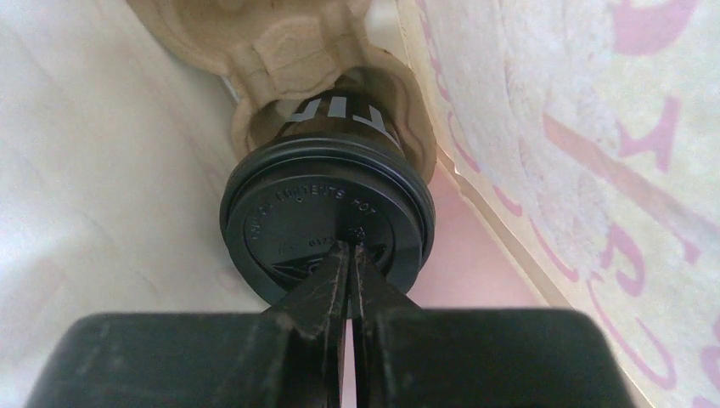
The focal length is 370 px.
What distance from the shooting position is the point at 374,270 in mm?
112

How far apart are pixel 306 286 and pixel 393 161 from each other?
69 millimetres

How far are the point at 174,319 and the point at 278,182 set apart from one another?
0.376 ft

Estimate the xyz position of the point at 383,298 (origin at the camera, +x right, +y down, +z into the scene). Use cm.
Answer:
(0.7, 2.2, 8.9)

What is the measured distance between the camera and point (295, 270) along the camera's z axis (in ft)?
0.55

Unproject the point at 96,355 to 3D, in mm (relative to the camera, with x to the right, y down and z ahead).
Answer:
(-23, 13, 32)

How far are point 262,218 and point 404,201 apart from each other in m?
0.06

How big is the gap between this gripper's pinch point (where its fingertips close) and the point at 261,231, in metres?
0.04

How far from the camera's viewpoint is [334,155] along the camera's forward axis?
0.486ft

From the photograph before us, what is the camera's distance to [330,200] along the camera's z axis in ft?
0.49

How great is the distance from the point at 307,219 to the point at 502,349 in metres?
0.13

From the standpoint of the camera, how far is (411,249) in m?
0.15

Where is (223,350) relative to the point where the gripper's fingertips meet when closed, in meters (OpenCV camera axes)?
(-0.009, -0.006, -0.117)

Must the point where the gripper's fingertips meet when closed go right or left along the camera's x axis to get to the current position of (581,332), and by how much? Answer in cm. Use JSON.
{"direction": "right", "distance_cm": 2.4}

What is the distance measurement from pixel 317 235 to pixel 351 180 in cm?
3.1

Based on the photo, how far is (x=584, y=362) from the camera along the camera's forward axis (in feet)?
0.10

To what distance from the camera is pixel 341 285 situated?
107 millimetres

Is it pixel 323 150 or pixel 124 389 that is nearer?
pixel 124 389

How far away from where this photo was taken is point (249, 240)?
6.37 inches

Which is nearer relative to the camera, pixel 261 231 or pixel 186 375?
pixel 186 375

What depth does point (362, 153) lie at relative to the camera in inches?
5.74

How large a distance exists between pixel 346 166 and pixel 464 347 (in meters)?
0.12

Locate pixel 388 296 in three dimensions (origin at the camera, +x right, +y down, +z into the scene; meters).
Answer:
(0.008, 0.022, 0.091)

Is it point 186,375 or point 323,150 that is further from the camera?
point 323,150
